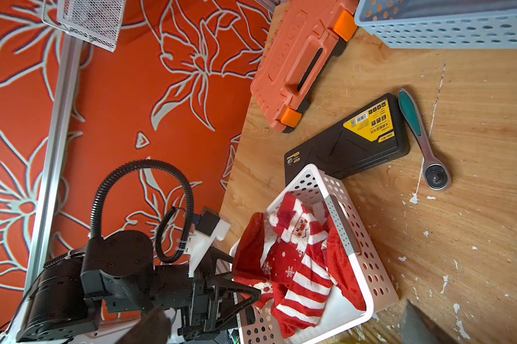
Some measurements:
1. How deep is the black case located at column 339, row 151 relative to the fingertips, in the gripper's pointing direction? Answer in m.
0.328
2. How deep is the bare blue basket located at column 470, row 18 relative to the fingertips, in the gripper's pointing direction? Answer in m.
0.216
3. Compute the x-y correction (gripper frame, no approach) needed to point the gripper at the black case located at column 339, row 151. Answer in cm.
right: 8.9 and down: 5.1
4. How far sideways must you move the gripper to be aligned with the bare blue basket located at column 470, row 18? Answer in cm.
right: 18.0
